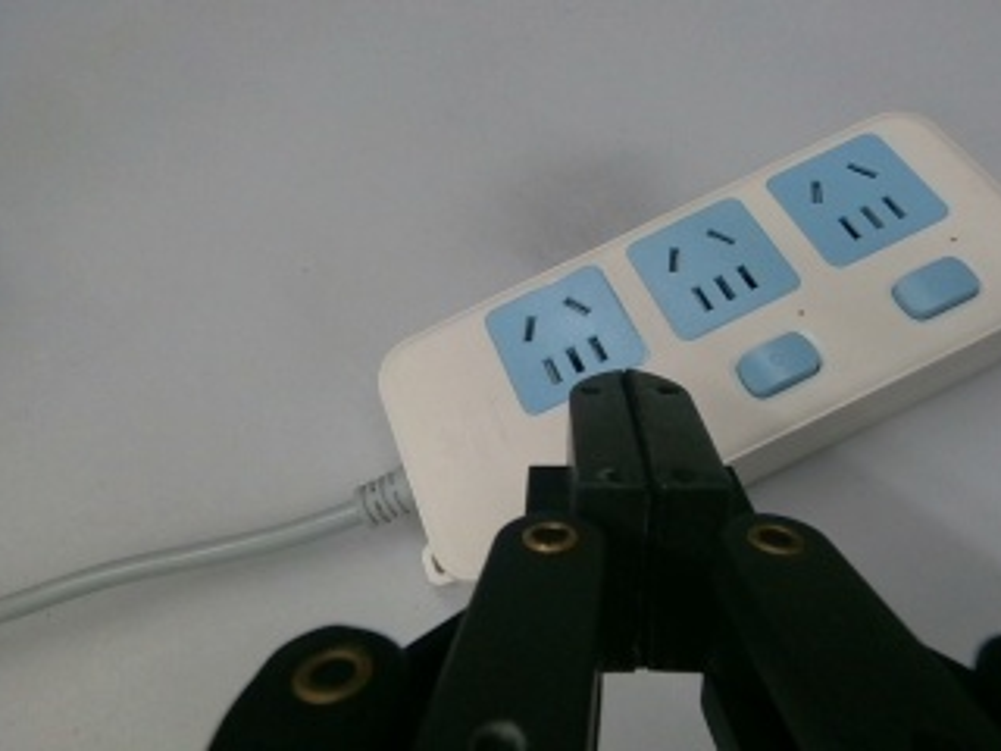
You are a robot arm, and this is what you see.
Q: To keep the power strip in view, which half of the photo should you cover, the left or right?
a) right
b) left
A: b
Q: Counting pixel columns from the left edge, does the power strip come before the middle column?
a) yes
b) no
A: b
